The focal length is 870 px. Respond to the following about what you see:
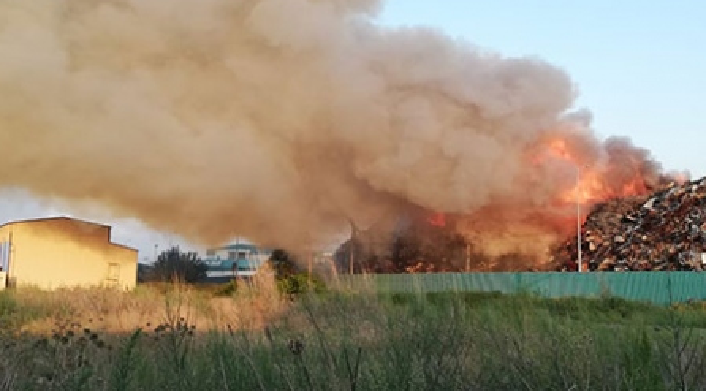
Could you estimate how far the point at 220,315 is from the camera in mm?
8433

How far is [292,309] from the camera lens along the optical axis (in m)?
9.45

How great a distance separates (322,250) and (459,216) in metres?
5.98

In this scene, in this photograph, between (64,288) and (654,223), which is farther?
(654,223)

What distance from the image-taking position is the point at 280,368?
3.66 meters

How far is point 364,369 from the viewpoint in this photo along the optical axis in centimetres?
445

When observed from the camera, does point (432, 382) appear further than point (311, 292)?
No

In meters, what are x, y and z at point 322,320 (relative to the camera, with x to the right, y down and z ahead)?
(-0.26, 1.05, 7.39)

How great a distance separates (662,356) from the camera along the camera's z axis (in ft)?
13.6

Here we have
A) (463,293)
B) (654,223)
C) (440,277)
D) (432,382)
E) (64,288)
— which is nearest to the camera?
(432,382)

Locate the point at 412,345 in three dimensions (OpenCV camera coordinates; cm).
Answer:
(31, 78, 451)

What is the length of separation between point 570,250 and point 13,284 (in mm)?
21618

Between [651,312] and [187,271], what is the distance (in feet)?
80.0

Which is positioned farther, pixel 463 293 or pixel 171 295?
pixel 171 295

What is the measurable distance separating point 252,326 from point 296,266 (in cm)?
2336

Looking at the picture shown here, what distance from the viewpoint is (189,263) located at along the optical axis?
119 feet

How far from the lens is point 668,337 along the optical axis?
562cm

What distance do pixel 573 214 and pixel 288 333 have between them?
31264 millimetres

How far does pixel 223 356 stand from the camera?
4.31 m

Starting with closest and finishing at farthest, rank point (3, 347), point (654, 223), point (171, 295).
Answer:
point (3, 347), point (171, 295), point (654, 223)

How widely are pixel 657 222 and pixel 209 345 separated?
33.2m

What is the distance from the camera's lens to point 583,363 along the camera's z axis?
170 inches

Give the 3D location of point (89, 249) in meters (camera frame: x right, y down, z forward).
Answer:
(-10.48, 2.13, 35.39)
